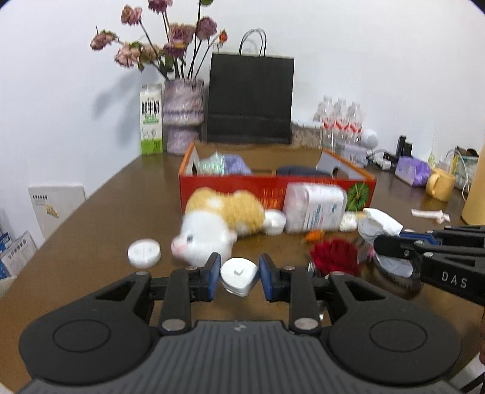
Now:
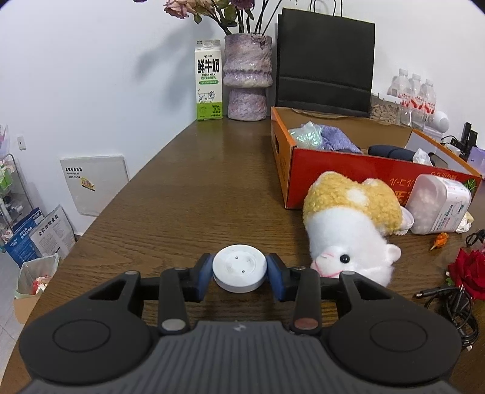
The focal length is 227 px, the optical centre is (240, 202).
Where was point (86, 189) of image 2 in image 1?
[51, 216]
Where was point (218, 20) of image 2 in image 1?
[158, 67]
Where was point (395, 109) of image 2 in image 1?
[316, 133]
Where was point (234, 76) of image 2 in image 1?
[170, 116]
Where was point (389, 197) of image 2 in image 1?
[248, 203]
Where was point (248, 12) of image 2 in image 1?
[182, 60]
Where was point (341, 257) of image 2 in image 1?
[188, 238]
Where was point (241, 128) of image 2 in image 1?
[174, 161]
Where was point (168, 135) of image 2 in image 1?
[121, 167]
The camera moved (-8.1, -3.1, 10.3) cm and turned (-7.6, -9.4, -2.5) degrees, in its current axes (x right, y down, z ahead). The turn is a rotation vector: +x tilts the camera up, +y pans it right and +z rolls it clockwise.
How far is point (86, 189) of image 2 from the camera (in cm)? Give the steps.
Match in image 1: (51, 216)
Lens distortion: too large to triangulate
Estimated depth: about 92.7 cm
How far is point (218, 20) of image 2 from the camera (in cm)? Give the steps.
Match in image 1: (158, 67)
Lens distortion: too large to triangulate
Estimated depth: about 42.6 cm
